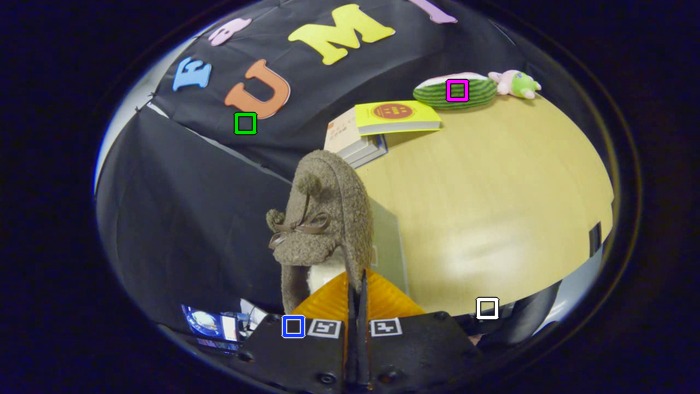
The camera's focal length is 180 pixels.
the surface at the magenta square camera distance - 14.7 inches
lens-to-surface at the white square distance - 8.6 inches
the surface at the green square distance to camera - 28.4 inches
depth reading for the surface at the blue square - 2.4 inches
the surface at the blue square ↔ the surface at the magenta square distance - 25.6 inches
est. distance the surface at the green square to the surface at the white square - 48.0 inches
